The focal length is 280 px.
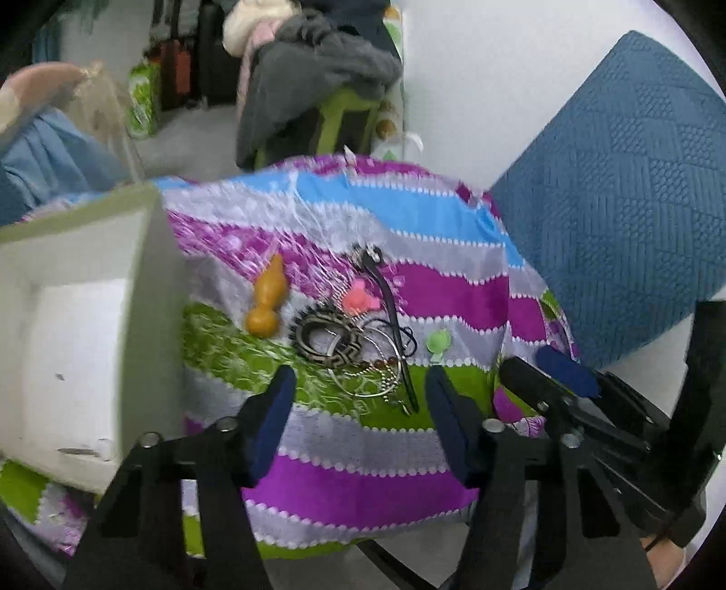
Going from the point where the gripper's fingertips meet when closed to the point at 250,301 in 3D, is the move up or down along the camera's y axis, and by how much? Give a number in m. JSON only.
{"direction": "up", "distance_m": 0.033}

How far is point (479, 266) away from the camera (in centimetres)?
33.3

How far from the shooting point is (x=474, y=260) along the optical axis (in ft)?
1.101

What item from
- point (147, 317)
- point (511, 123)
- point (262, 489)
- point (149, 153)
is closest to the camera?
point (147, 317)

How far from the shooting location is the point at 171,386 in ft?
0.479

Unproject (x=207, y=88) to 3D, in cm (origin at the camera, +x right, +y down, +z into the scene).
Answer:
(-75.7, -104.8, 92.9)

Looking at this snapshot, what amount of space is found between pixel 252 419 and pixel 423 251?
28.6cm

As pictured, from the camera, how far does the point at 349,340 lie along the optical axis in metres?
0.239

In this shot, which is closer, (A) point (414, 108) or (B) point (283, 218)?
(B) point (283, 218)

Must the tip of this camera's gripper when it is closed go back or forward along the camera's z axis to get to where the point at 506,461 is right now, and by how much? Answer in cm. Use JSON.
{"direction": "back", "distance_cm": 7.3}

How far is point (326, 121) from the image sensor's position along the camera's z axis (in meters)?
0.555

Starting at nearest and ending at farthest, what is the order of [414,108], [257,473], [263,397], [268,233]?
[257,473] → [263,397] → [268,233] → [414,108]

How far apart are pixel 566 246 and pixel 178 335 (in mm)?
460

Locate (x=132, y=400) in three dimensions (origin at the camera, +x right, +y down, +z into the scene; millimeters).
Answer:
(-104, 47, 90)

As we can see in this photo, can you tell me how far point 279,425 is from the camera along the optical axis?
88 millimetres

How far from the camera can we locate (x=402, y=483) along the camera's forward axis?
7.33 inches

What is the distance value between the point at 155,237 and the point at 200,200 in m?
0.141

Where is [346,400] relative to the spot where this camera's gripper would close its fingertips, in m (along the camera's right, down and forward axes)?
(-0.010, 0.045, 0.079)

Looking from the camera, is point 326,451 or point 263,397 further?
point 326,451

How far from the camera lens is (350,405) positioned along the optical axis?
0.683 ft

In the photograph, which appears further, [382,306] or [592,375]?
[382,306]

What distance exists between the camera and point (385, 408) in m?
0.221

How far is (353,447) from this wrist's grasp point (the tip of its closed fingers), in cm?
9.2

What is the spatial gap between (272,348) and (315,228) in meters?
0.135

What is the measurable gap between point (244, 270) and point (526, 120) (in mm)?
516

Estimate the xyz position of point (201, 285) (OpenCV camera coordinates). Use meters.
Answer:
(-0.137, -0.012, 0.214)

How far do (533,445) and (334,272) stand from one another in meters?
0.235
